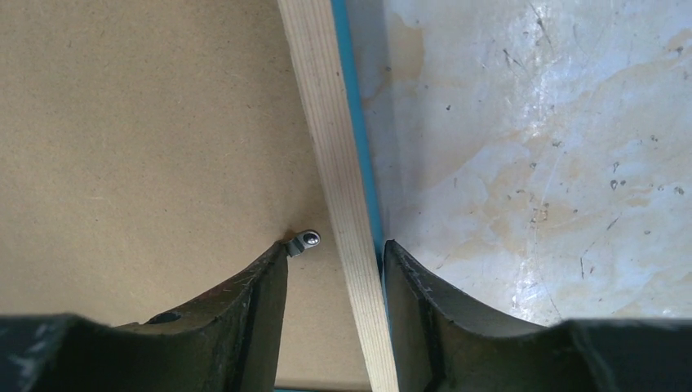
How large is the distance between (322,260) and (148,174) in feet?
0.268

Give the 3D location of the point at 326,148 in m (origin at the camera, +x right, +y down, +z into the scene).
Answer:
(-0.007, -0.016, 0.114)

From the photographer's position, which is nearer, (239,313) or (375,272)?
(239,313)

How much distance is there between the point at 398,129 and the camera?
0.127 metres

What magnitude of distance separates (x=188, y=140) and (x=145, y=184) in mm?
33

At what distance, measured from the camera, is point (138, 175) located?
147mm

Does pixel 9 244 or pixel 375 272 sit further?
pixel 9 244

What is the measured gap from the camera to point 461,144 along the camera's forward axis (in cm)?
12.7

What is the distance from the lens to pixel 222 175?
0.141 metres

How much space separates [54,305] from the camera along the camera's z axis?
0.681ft

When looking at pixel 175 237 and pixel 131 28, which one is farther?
pixel 175 237

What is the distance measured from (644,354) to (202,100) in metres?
0.132

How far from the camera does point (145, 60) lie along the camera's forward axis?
120 millimetres

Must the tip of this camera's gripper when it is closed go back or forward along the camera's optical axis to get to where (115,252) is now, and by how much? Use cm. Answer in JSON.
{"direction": "forward", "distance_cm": 2.5}

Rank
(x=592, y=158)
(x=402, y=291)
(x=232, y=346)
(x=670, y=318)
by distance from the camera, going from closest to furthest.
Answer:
(x=232, y=346)
(x=402, y=291)
(x=592, y=158)
(x=670, y=318)

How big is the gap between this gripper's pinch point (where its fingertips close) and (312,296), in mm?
37

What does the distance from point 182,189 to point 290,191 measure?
0.155 ft

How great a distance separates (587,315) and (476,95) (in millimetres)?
118

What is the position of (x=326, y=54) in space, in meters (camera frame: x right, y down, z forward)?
(-0.005, -0.041, 0.099)

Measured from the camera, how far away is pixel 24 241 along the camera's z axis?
0.588 ft

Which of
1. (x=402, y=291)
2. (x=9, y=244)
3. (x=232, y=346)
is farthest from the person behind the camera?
(x=9, y=244)

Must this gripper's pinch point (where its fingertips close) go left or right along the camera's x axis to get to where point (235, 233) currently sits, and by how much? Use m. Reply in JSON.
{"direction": "left", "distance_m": 0.045}

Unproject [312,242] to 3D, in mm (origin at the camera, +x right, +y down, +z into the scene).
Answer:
(-15, 19, 152)

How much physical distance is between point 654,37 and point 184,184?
0.168m

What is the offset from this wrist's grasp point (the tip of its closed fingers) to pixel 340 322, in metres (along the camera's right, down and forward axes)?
(0.001, 0.042, 0.029)

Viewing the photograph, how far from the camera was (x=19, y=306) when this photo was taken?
212mm

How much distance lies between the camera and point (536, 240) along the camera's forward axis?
14.2 centimetres
